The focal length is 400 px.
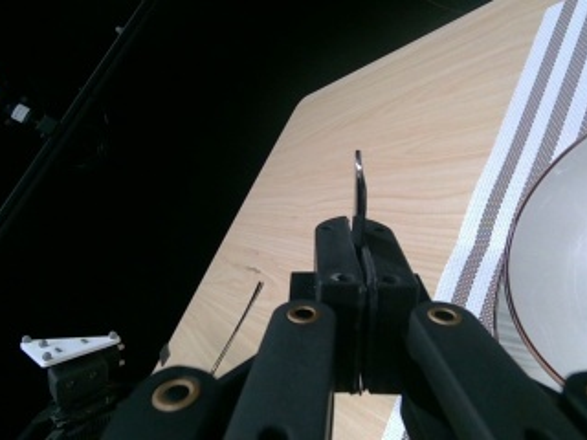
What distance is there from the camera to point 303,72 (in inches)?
55.66

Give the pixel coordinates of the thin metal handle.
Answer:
[360, 187]

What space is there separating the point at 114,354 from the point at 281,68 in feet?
3.93

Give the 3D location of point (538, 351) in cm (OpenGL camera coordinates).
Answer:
(8.0, -4.3, -12.7)

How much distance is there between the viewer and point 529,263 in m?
0.15

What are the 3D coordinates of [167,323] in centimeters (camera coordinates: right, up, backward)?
(-38.6, -32.1, -124.8)

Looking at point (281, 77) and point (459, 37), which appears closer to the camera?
point (459, 37)

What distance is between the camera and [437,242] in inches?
11.42

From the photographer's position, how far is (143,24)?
115.7cm

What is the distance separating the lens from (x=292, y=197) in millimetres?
556

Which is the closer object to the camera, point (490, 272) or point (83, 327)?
point (490, 272)

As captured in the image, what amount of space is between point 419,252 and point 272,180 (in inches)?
15.30

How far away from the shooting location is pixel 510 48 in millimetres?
333

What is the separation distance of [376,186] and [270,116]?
3.416 feet

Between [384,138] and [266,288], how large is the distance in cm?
22.0

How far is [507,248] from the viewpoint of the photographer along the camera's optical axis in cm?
15.8

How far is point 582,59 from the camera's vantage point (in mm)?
264

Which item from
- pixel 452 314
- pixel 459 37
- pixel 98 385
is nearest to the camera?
pixel 452 314
